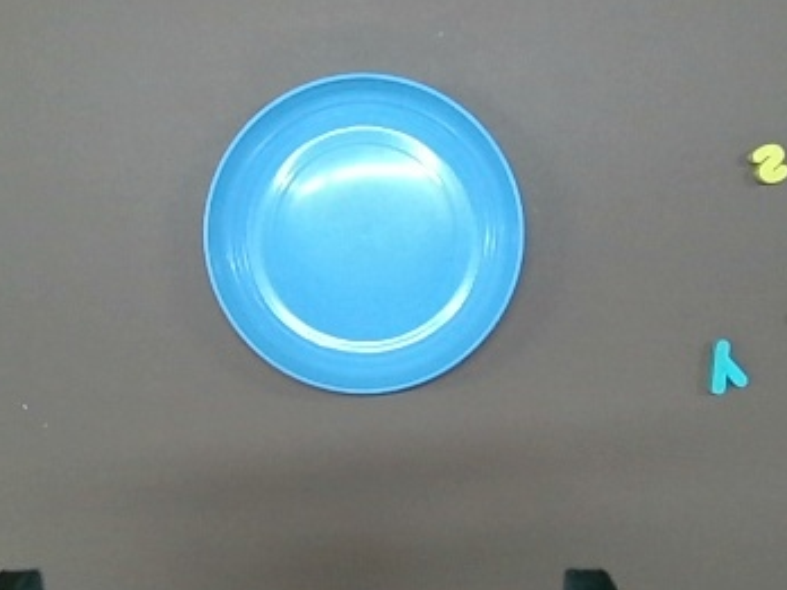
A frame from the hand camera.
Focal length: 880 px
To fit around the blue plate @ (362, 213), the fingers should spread 197 millimeters.
